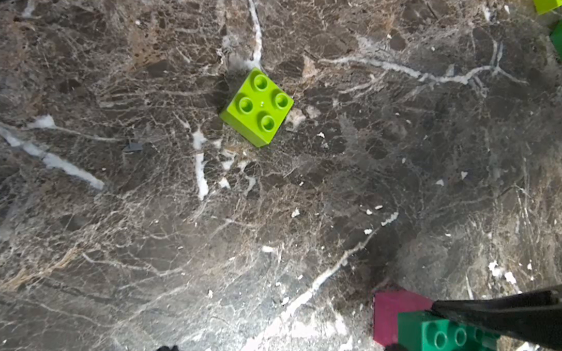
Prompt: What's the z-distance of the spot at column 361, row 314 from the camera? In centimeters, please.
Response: Somewhere near 25.0 centimeters.

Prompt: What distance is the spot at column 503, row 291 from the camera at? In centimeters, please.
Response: Looks like 31.1 centimeters.

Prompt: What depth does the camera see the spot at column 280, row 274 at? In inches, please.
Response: Looks like 8.9 inches.

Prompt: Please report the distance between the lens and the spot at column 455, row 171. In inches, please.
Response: 11.6 inches from the camera.

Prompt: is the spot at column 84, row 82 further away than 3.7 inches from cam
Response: yes

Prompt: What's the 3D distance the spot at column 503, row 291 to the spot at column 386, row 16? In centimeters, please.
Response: Roughly 24.2 centimeters in a straight line.

